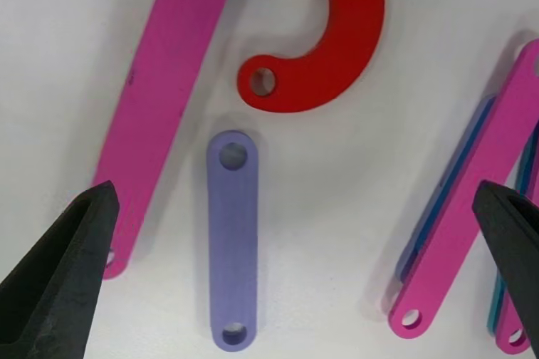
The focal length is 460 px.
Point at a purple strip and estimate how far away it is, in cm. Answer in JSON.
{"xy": [232, 160], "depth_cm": 16.7}
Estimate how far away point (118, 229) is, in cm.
15.6
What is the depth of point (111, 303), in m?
0.174
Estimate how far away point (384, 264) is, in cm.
19.6
